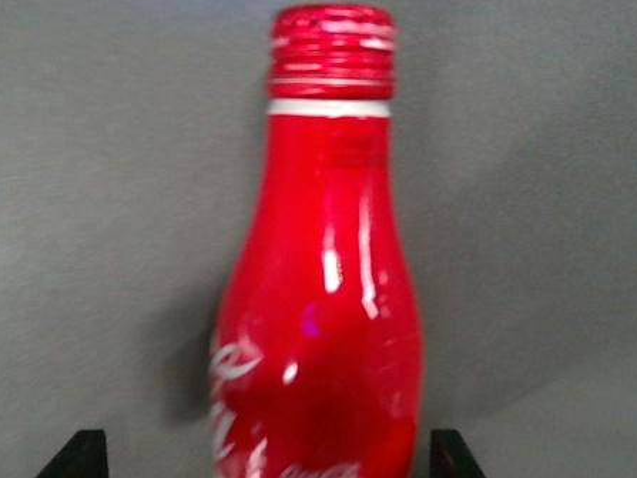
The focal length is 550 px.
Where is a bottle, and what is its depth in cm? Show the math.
Location: (314, 375)
Endpoints: (223, 298), (413, 298)
Size in the image = 413 - 223 = 190 px
True size ≈ 4.8 cm
Depth = focal length × true size / size in the image = 550 × 4.8 / 190 = 13.9 cm
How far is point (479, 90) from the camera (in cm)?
14.4
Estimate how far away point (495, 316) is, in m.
0.160
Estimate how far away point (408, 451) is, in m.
0.143
